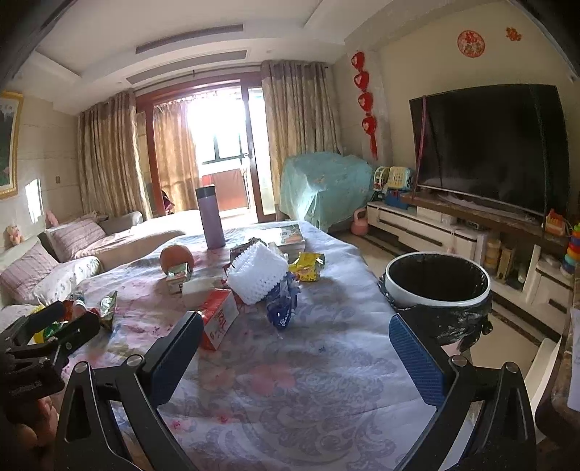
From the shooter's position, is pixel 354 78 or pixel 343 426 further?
pixel 354 78

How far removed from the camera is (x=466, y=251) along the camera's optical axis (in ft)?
3.264

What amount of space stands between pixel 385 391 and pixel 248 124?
9.603 feet

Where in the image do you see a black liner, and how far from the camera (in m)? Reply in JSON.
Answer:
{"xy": [437, 290], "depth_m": 0.398}

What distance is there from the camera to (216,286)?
369mm

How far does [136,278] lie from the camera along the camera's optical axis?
0.516 m

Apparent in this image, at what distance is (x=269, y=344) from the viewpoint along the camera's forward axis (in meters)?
0.270

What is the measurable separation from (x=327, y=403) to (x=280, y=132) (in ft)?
9.085

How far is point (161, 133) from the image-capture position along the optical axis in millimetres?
3010

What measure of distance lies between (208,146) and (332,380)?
4109 millimetres

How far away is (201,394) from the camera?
193 mm

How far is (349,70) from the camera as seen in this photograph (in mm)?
1993

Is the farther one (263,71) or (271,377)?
(263,71)

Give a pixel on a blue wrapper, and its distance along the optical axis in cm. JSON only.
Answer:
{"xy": [283, 308], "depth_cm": 27.7}

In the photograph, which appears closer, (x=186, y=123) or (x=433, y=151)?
(x=433, y=151)

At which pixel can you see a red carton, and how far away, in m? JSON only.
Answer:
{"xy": [219, 319], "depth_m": 0.286}

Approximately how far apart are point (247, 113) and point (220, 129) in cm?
129.0

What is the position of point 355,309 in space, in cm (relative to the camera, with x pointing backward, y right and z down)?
(-31.2, 8.7, 8.9)

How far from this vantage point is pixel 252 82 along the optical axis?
2233mm

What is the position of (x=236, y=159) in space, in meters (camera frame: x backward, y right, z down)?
(-3.706, -1.046, -1.608)

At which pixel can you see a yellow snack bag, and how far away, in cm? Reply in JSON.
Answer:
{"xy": [306, 266], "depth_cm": 39.2}
